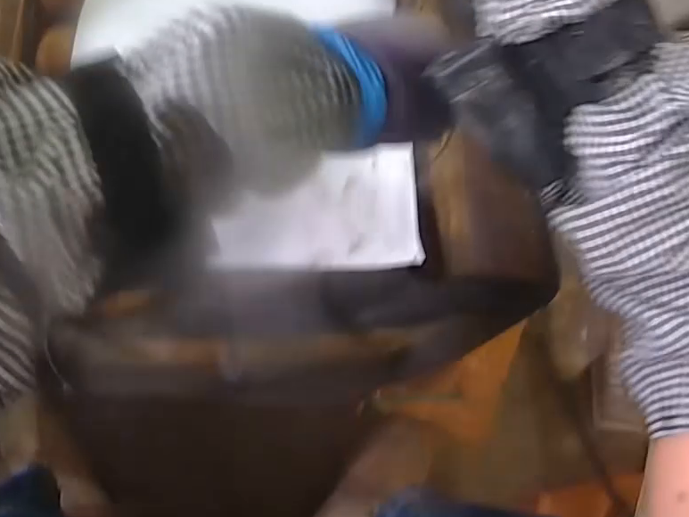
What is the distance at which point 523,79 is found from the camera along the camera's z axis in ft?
0.670

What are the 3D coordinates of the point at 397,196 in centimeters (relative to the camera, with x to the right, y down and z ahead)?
(4.3, -5.0, 44.1)

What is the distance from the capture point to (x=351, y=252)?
421 mm

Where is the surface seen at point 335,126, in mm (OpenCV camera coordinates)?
(-3, -47, 193)

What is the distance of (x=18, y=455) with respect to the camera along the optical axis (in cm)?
48.7

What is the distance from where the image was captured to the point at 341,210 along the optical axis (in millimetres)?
430

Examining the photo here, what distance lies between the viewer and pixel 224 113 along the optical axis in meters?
0.170

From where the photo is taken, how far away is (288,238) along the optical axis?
1.362ft

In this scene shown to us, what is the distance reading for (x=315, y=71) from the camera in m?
0.184

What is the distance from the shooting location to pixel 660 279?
20.3 cm

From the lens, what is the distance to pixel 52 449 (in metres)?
0.491
